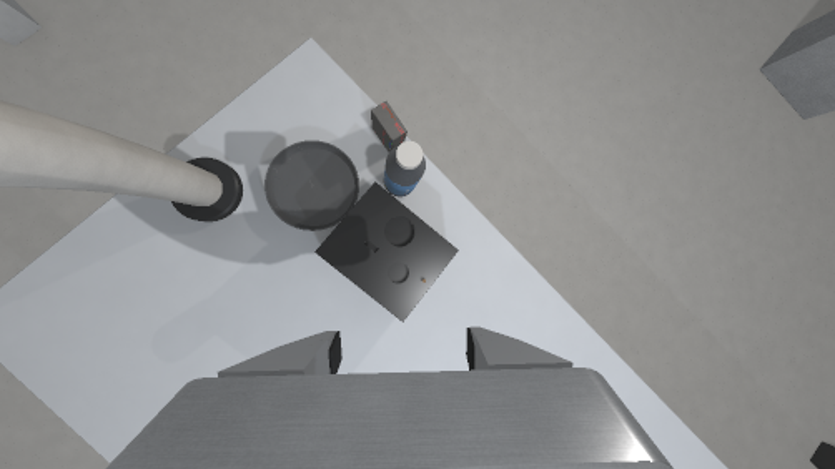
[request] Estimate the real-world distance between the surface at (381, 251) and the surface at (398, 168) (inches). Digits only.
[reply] 4
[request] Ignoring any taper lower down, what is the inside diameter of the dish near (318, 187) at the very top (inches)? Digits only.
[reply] 5
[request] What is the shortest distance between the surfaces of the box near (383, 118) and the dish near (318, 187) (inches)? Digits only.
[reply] 2
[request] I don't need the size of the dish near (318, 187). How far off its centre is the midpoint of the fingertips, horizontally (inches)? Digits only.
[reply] 7
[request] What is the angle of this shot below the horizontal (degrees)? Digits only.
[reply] 83
